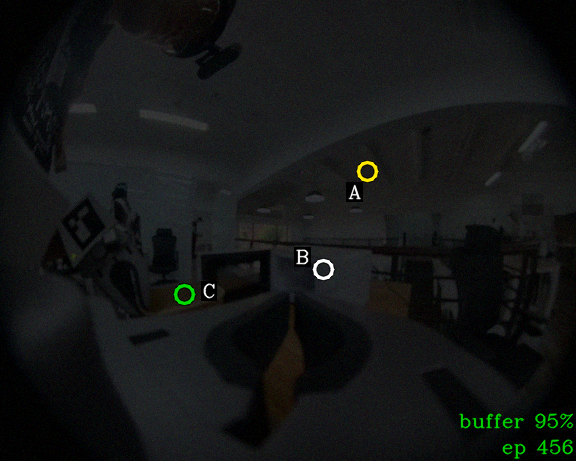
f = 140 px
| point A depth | 4.15m |
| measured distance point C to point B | 0.39m |
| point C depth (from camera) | 0.24m |
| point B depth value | 0.42m |
